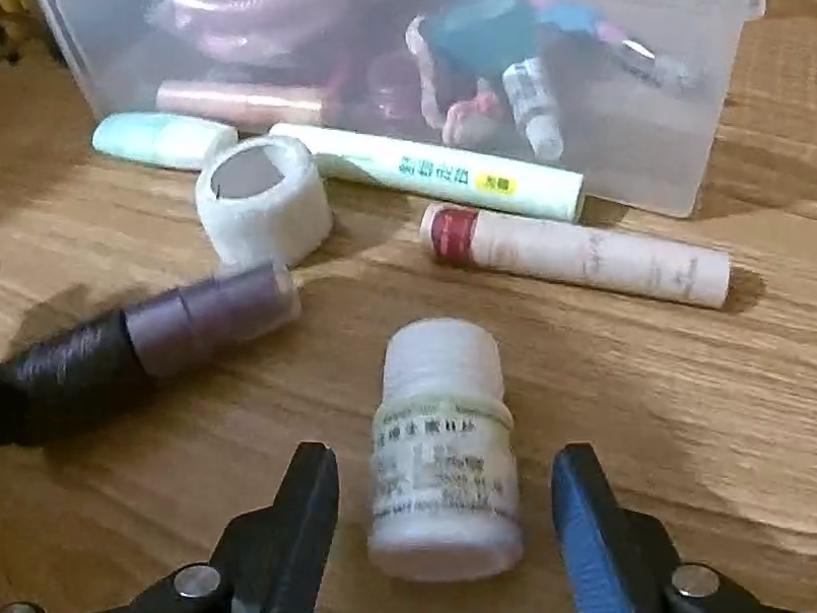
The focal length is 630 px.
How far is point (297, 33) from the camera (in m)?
0.179
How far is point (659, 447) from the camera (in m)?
0.137
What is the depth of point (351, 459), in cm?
14.3
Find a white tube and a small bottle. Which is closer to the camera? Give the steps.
White tube: at (572, 255), depth ≈ 16.3 cm
Small bottle: at (443, 424), depth ≈ 11.2 cm
Comparison: 11.2 < 16.3
Closer: small bottle
